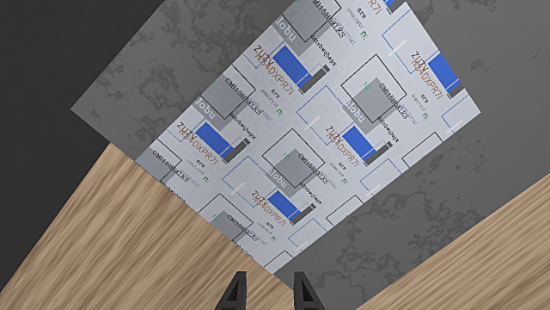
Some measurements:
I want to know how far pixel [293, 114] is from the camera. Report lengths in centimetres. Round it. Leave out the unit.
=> 32
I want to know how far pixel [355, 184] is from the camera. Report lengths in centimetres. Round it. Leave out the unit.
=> 36
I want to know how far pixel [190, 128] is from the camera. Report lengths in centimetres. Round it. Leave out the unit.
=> 32
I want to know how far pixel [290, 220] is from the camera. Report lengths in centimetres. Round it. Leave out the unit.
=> 37
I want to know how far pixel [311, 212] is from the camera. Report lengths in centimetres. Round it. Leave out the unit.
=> 37
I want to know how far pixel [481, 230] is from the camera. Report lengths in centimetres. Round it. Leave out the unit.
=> 39
